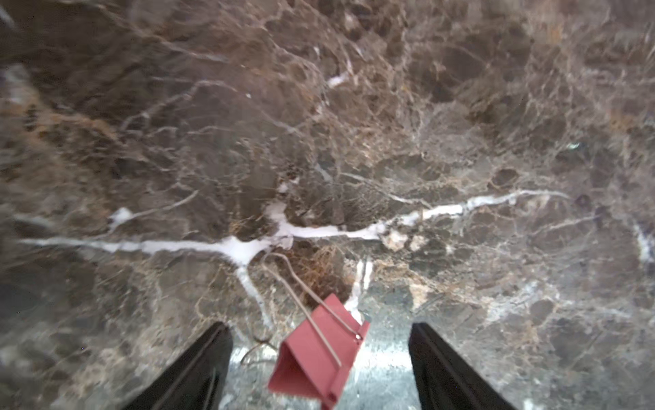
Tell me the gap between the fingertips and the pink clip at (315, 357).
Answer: 0.8 cm
